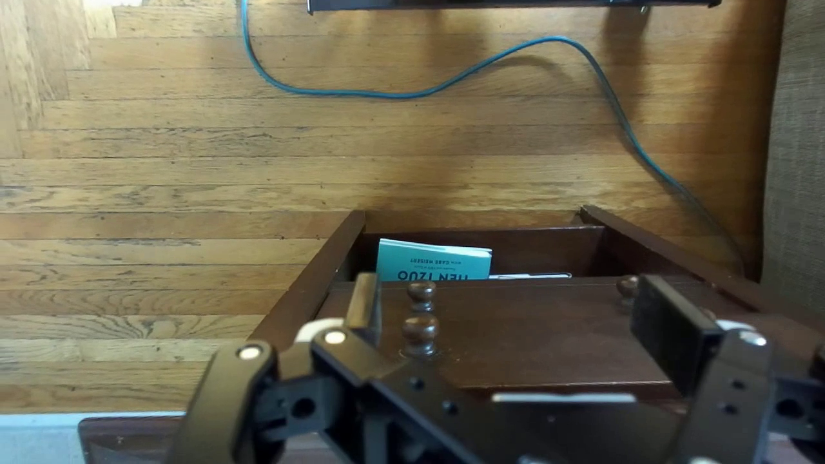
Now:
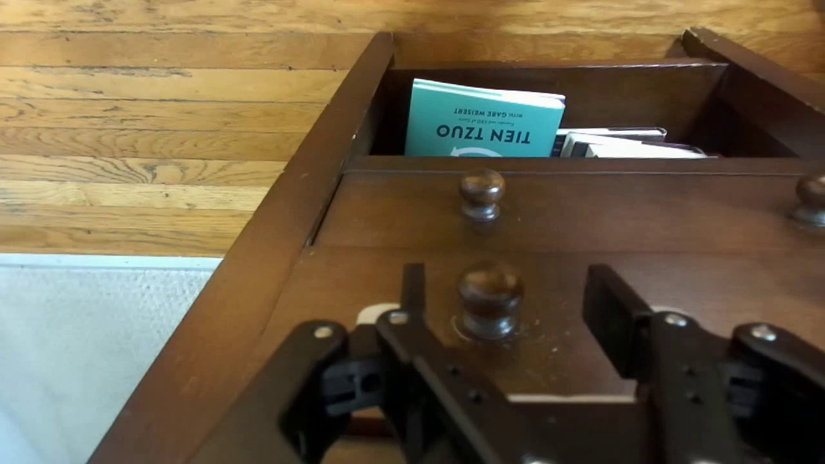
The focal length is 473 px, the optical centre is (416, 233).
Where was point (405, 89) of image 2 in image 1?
[373, 248]
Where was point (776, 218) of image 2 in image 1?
[606, 304]
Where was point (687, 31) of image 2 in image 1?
[581, 207]
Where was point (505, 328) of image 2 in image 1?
[429, 351]
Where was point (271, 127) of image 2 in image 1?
[262, 285]
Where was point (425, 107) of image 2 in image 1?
[388, 258]
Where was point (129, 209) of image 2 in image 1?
[119, 364]
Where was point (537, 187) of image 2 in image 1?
[460, 294]
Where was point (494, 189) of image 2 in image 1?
[429, 290]
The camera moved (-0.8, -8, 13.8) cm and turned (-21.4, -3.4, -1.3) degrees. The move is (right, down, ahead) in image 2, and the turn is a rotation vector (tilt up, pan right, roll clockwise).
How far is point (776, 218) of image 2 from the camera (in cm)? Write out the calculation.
Same point in image 1: (606, 304)
Lens distortion: small
With the camera's turn undone = (606, 304) rotated by (21.4, 3.4, 1.3) degrees = (643, 129)
Disparity in x = 643 - 776 = -133 px
Pixels from centre = 643 - 416 = 227 px
Depth = (focal length * move right - pixels from centre * move ahead) / disparity = (473 * (-0.8) - 227 * 13.8) / (-133) = (-378.4 - 3132.6) / (-133) = -3511 / (-133) = 26.4 cm
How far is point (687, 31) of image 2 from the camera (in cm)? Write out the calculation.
Same point in image 1: (581, 207)
Lens distortion: small
With the camera's turn undone = (581, 207) rotated by (21.4, 3.4, 1.3) degrees = (634, 19)
Disparity in x = 634 - 687 = -53 px
Pixels from centre = 634 - 416 = 218 px
Depth = (focal length * move right - pixels from centre * move ahead) / disparity = (473 * (-0.8) - 218 * 13.8) / (-53) = (-378.4 - 3008.4) / (-53) = -3386.8 / (-53) = 63.9 cm
